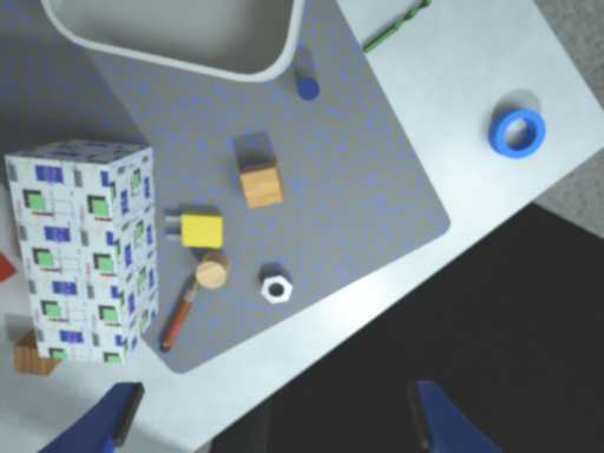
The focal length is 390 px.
- Quick check: how far is the box at pixel (87, 245) from the nut at pixel (276, 294) (m)? Reply in plain English.
- In the real scene, the box at pixel (87, 245) and the nut at pixel (276, 294) are separated by 0.207 m, point to point.
- Give me the range from the camera to the nut at pixel (276, 294). Answer in m. Reply in plain English.
- The nut at pixel (276, 294) lies at roughly 0.458 m from the camera.
- Camera distance of the cylinder at pixel (308, 89) (m)? Reply in plain English.
- The cylinder at pixel (308, 89) is at a depth of 0.361 m.
- Okay, the charger at pixel (198, 229) versus the box at pixel (87, 245): which one's closer to the camera? Reply in plain English.
- Depth-wise, of the charger at pixel (198, 229) and the box at pixel (87, 245), the nearer is the box.
